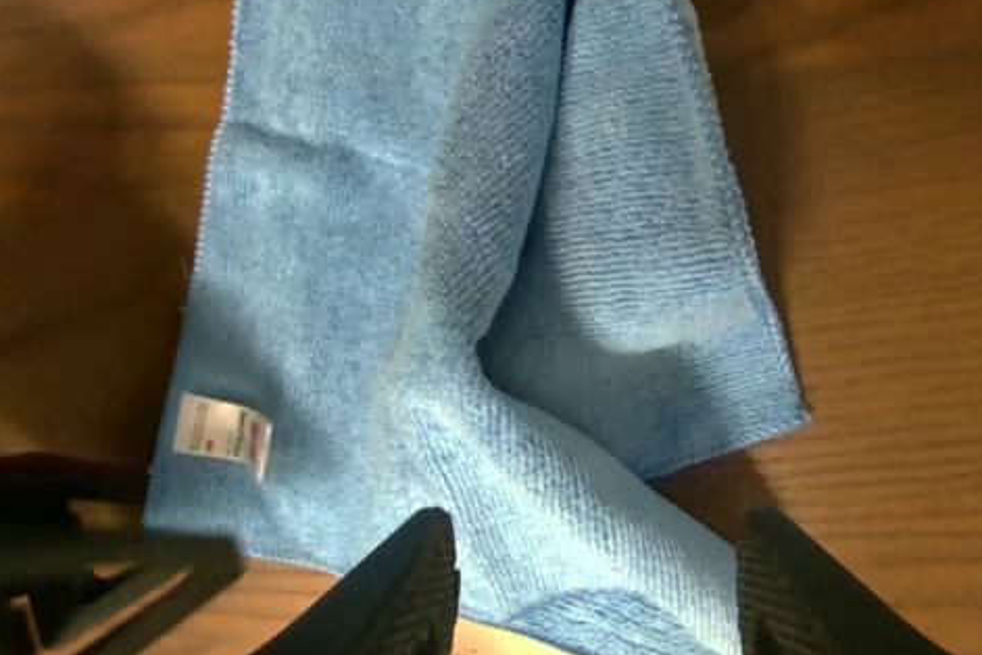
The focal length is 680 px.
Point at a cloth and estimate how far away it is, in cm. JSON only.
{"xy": [480, 307], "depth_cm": 16.8}
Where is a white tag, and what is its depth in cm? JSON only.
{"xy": [226, 428], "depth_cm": 24.2}
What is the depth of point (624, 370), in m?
0.205
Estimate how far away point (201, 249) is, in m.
0.233
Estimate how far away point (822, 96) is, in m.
0.183
